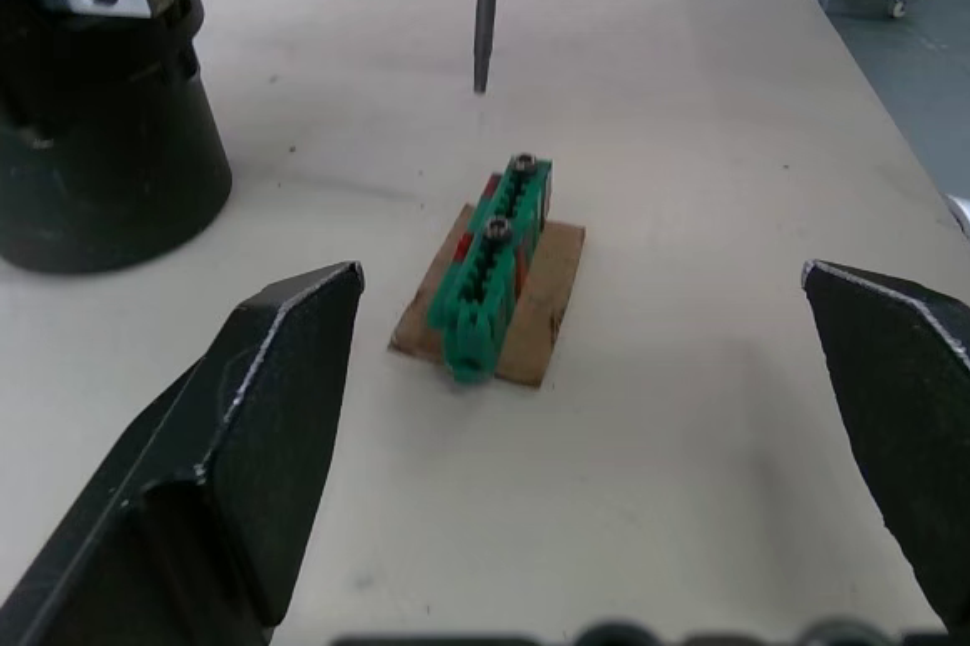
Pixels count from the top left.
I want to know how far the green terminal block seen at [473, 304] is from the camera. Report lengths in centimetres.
Around 11.0 centimetres

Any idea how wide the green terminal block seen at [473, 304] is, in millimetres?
Around 14 millimetres

